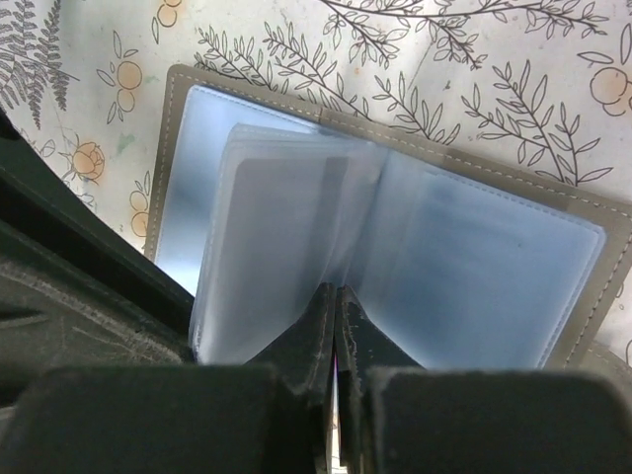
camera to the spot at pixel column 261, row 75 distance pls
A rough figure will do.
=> 153 millimetres
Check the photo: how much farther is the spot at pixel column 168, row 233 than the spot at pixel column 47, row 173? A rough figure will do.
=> 65 millimetres
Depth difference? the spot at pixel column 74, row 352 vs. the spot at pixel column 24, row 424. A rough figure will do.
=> 72 millimetres
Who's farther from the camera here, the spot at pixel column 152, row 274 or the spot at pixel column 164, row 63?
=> the spot at pixel column 164, row 63
